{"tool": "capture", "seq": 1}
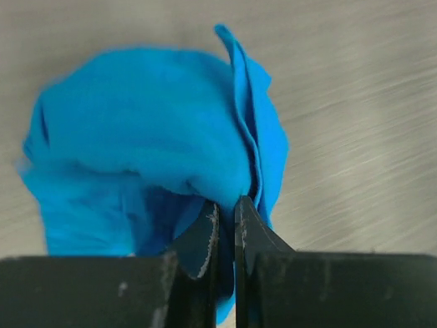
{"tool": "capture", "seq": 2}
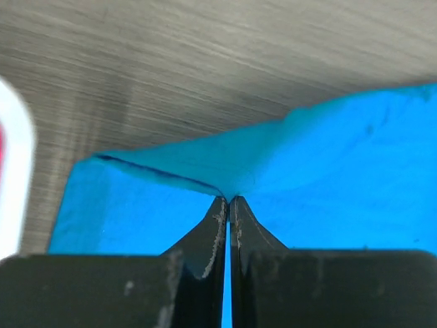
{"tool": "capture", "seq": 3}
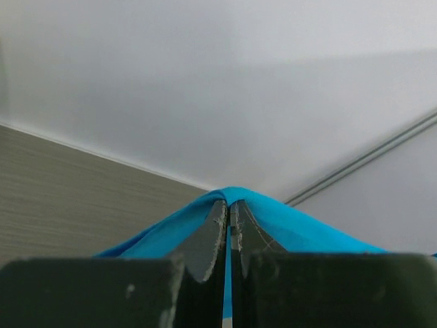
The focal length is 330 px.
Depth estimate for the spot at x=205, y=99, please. 72.7 cm.
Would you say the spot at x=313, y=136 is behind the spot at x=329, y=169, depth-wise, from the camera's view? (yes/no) No.
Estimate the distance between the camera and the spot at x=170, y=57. 62.8 cm.
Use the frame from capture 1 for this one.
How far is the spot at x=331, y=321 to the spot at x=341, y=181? 40.2 cm.
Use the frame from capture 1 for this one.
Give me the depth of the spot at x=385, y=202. 43.0 cm.
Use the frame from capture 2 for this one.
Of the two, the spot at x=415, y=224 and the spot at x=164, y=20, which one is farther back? The spot at x=415, y=224.
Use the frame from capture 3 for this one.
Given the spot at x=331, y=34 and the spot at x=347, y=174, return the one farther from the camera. The spot at x=347, y=174.
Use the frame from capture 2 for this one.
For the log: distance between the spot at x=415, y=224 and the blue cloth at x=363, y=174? 9.0 cm.
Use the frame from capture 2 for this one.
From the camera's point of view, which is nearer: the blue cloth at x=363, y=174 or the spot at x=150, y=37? The spot at x=150, y=37.
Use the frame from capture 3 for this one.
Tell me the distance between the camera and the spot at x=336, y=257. 3.4 cm.
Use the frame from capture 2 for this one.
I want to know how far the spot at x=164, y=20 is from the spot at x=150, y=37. 1.8 cm.
